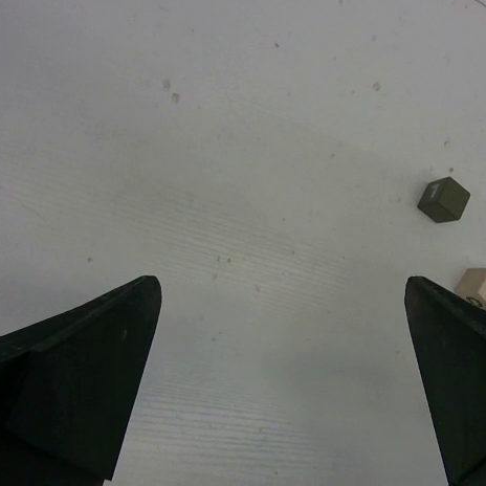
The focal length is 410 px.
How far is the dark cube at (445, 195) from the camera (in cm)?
37.4
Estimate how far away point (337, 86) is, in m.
0.362
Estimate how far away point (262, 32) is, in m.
0.340
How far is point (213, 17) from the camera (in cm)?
32.5
